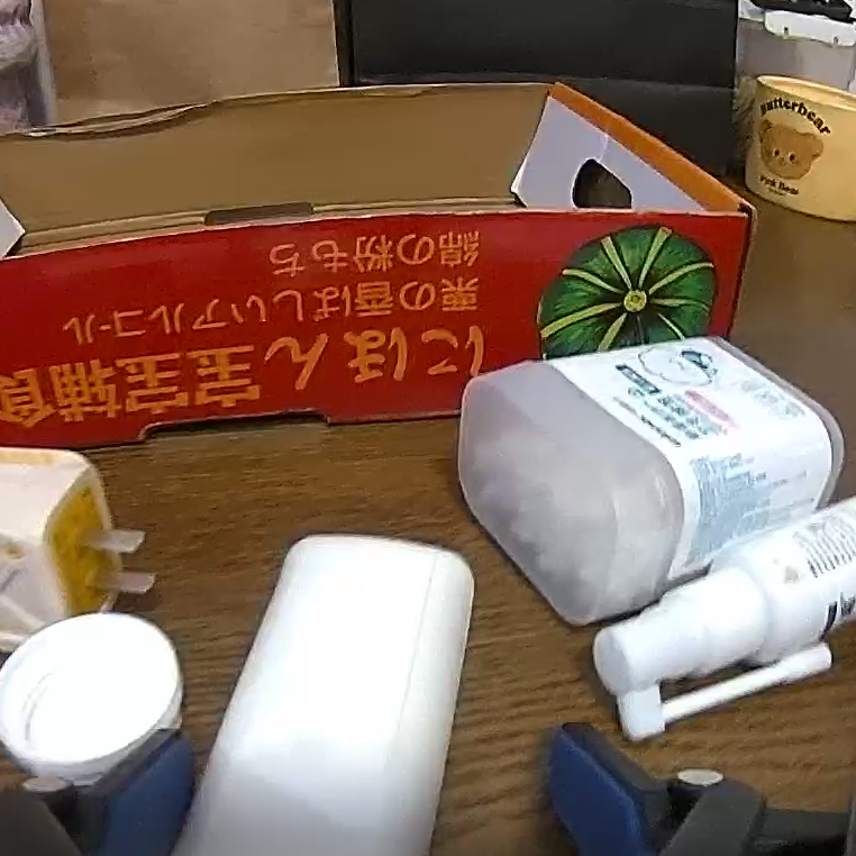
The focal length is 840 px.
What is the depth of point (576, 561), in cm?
18.4
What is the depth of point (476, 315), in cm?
24.0
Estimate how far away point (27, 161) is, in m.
0.397
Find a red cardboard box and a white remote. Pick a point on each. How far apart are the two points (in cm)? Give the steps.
Red cardboard box: pixel (352, 252), depth ≈ 22.4 cm
White remote: pixel (301, 855), depth ≈ 13.6 cm
Offset across the image ≈ 13.3 cm
Depth offset = 22.4 − 13.6 = 8.8 cm
Straight-line distance = √(offset across the image² + depth offset²) = √(13.3² + 8.8²) = 15.9 cm
